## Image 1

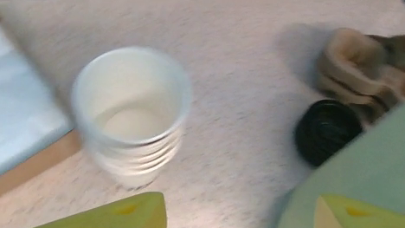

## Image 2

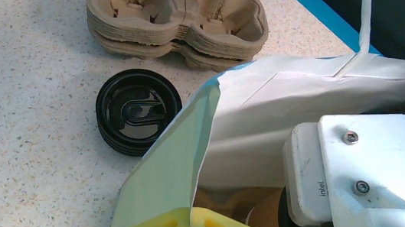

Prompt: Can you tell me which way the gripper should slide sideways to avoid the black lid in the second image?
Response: right

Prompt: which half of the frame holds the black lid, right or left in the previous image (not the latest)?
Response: right

